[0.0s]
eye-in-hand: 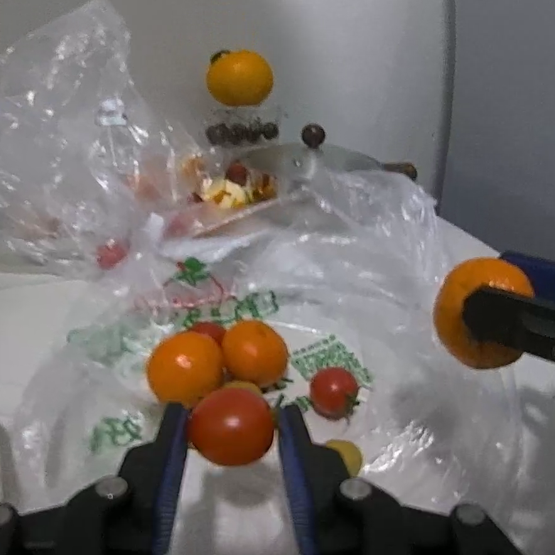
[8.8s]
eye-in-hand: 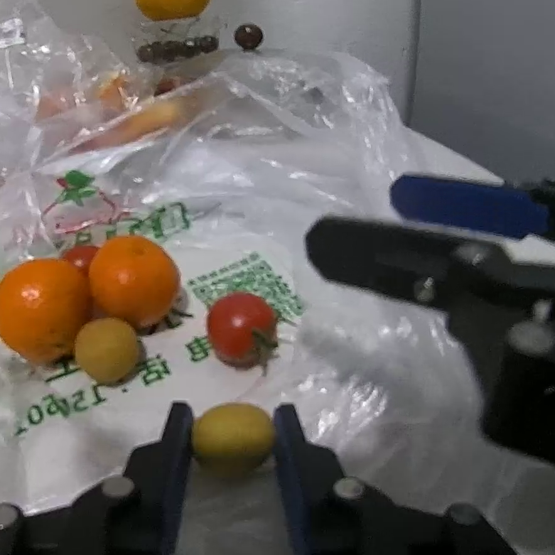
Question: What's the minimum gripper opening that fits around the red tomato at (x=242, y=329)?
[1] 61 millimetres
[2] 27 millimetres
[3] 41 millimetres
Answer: [2]

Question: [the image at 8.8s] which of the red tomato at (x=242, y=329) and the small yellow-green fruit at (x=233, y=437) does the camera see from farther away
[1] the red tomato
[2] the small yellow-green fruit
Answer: [1]

